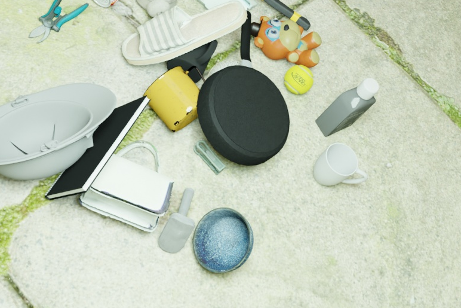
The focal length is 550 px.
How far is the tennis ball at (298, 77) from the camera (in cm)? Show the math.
Edges: (298, 64), (298, 94)
True size ~ 6.8 cm
Size in the image = 94 - 64 = 30 px
Depth = focal length * true size / size in the image = 550 * 6.8 / 30 = 124.7 cm
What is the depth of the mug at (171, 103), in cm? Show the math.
Edges: (158, 77), (193, 120)
True size ~ 11.0 cm
Size in the image = sqrt((193 - 158)**2 + (120 - 77)**2) = 55 px
Depth = focal length * true size / size in the image = 550 * 11.0 / 55 = 110.0 cm
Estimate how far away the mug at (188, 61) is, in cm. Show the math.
Edges: (166, 66), (217, 44)
True size ~ 11.7 cm
Size in the image = sqrt((217 - 166)**2 + (66 - 44)**2) = 56 px
Depth = focal length * true size / size in the image = 550 * 11.7 / 56 = 114.9 cm
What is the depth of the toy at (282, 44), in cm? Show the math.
Edges: (251, 29), (320, 45)
True size ~ 16.3 cm
Size in the image = sqrt((320 - 251)**2 + (45 - 29)**2) = 71 px
Depth = focal length * true size / size in the image = 550 * 16.3 / 71 = 126.3 cm
